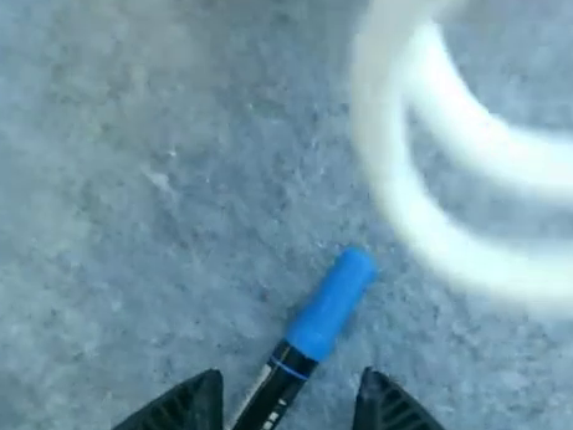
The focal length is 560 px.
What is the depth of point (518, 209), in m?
0.124
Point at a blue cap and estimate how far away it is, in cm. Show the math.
Position in the image: (315, 321)
Edges: (300, 353), (362, 251)
Size in the image = √((362 − 300)² + (353 − 251)²) = 119 px
Actual size ≈ 2.7 cm
Distance from the camera = focal length × actual size / size in the image = 560 × 2.7 / 119 = 12.7 cm
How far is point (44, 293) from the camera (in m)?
0.148
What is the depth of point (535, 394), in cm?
12.0
